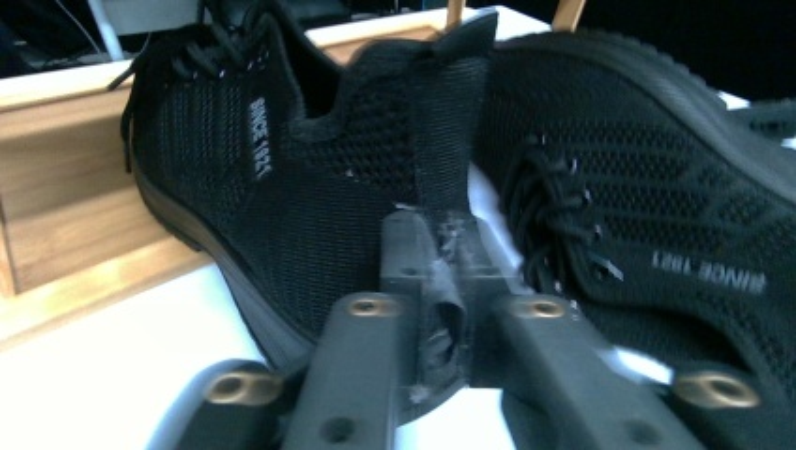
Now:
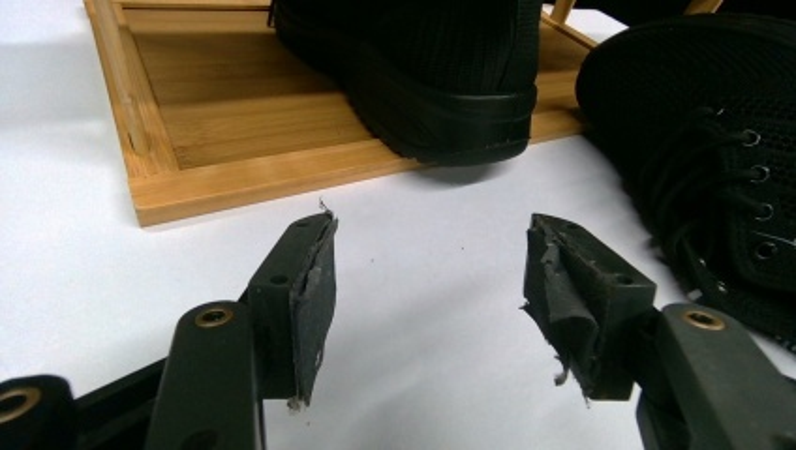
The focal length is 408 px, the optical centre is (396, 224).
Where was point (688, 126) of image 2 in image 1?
[522, 156]
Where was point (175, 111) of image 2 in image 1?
[24, 225]
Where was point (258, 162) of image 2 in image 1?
[101, 268]
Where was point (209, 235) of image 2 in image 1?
[46, 358]
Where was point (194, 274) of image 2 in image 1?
[22, 407]
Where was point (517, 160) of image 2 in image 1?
hidden
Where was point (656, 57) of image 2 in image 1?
[494, 87]
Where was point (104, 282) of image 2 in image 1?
out of view
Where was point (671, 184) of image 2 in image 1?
[521, 212]
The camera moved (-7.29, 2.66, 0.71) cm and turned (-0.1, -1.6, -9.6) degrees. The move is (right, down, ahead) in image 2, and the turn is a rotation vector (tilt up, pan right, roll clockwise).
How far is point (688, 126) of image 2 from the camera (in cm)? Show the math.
In image 1: (522, 156)
Lens distortion: small
Without the rotation = (522, 156) rotated by (0.1, 1.6, 9.6) degrees = (544, 178)
Shift in x = 544 - 688 = -144 px
Pixels from centre = 544 - 396 = 148 px
Depth = (focal length · move right - pixels from centre · move ahead) / shift = (408 · (-7.29) - 148 · 0.71) / (-144) = (-2974.32 - 105.08) / (-144) = -3079.4 / (-144) = 21.4 cm
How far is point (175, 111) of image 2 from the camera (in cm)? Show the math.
In image 1: (24, 225)
Lens distortion: small
Without the rotation = (24, 225) rotated by (0.1, 1.6, 9.6) degrees = (49, 165)
Shift in x = 49 - 175 = -126 px
Pixels from centre = 49 - 396 = -347 px
Depth = (focal length · move right - pixels from centre · move ahead) / shift = (408 · (-7.29) - (-347) · 0.71) / (-126) = (-2974.32 - (-246.37)) / (-126) = -2727.95 / (-126) = 21.7 cm
